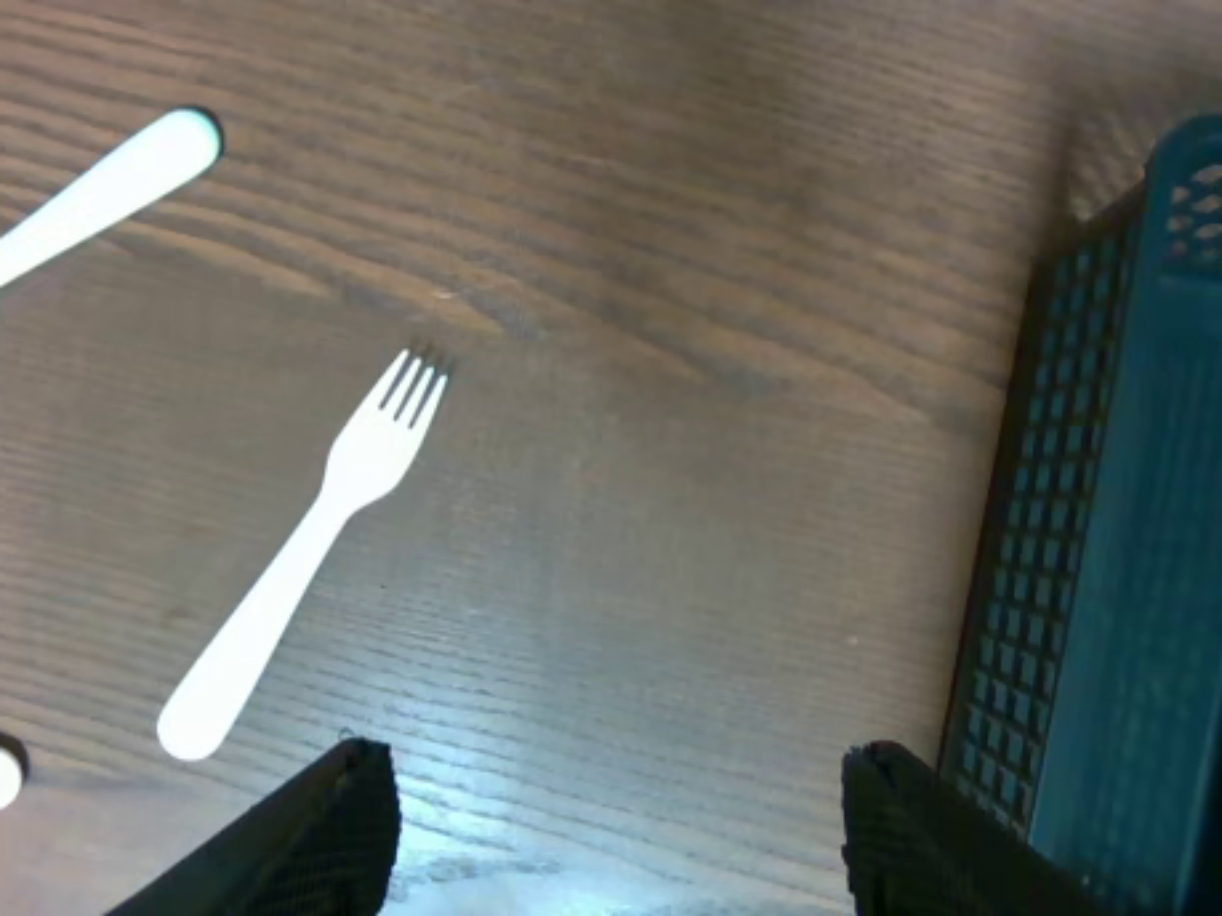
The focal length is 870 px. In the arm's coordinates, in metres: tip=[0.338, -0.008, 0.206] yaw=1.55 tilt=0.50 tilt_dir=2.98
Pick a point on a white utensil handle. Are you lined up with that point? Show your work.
White utensil handle: pixel (195, 720)
Spot straight below the gripper: (558, 596)
Offset right in the image ≈ -0.127 m
Offset up in the image ≈ -0.044 m
Image right, in the arm's axes = (cos(yaw), sin(yaw)) = (cos(1.55), sin(1.55)) = (0.021, 1.000)
Image up, in the arm's axes = (-sin(yaw), cos(yaw)) = (-1.000, 0.021)
Move = offset right * image right + offset up * image up = -0.127 * (0.021, 1.000) + (-0.044) * (-1.000, 0.021) = (0.041, -0.128) m
Goal = tip + move = (0.338, -0.008) + (0.041, -0.128) = (0.379, -0.136) m
Distance to move = sqrt(0.041^2 + (-0.128)^2) = 0.134 m
Lined up (within 0.02 m)? 0.134 >= 0.02, so no
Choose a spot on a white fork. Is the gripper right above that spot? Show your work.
White fork: pixel (374, 451)
Spot straight below the gripper: (558, 596)
Offset right in the image ≈ -0.066 m
Offset up in the image ≈ 0.051 m
Image right, in the arm's axes = (cos(yaw), sin(yaw)) = (cos(1.55), sin(1.55)) = (0.021, 1.000)
Image up, in the arm's axes = (-sin(yaw), cos(yaw)) = (-1.000, 0.021)
Move = offset right * image right + offset up * image up = -0.066 * (0.021, 1.000) + 0.051 * (-1.000, 0.021) = (-0.052, -0.065) m
Goal = tip + move = (0.338, -0.008) + (-0.052, -0.065) = (0.286, -0.073) m
Distance to move = sqrt((-0.052)^2 + (-0.065)^2) = 0.083 m
Lined up (within 0.02 m)? 0.083 >= 0.02, so no
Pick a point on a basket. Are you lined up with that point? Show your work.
Basket: pixel (1196, 733)
Spot straight below the gripper: (558, 596)
Offset right in the image ≈ 0.237 m
Offset up in the image ≈ -0.051 m
Image right, in the arm's axes = (cos(yaw), sin(yaw)) = (cos(1.55), sin(1.55)) = (0.021, 1.000)
Image up, in the arm's axes = (-sin(yaw), cos(yaw)) = (-1.000, 0.021)
Move = offset right * image right + offset up * image up = 0.237 * (0.021, 1.000) + (-0.051) * (-1.000, 0.021) = (0.056, 0.236) m
Goal = tip + move = (0.338, -0.008) + (0.056, 0.236) = (0.394, 0.228) m
Distance to move = sqrt(0.056^2 + 0.236^2) = 0.243 m
Lined up (within 0.02 m)? 0.243 >= 0.02, so no
